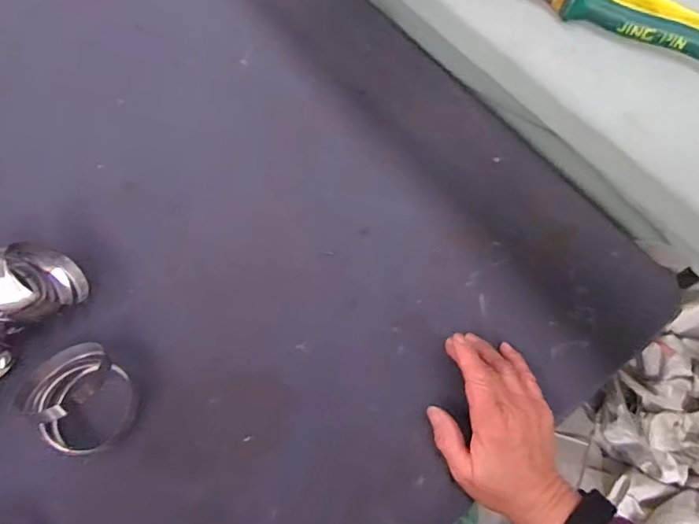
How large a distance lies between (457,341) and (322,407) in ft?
0.42

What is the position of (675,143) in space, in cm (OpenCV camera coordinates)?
(21.4, -7.8, 31.5)

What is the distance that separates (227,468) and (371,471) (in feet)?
0.38

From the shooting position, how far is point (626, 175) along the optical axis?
31.5 centimetres

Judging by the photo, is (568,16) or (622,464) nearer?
(568,16)

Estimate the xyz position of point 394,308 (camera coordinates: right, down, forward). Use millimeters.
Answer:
(43, 44, 454)

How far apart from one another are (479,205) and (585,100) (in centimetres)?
18.5

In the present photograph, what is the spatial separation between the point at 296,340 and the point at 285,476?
0.11m

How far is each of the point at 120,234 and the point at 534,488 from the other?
429 mm

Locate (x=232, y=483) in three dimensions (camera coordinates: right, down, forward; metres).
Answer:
(-0.092, 0.175, 0.379)

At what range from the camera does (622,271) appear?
0.47 meters

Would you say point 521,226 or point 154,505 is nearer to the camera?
point 154,505

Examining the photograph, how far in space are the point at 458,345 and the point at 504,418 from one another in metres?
0.07

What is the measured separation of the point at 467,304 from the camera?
45.6 cm

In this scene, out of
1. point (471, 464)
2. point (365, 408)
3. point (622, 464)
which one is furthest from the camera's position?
point (622, 464)

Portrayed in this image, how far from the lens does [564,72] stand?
348mm

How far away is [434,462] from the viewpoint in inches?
15.06

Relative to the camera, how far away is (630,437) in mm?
688

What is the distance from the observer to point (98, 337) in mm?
410

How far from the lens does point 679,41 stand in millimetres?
348

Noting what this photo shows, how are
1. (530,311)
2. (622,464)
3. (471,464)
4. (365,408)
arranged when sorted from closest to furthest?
(471,464) → (365,408) → (530,311) → (622,464)

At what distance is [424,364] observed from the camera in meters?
0.42

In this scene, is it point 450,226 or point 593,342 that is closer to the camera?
point 593,342
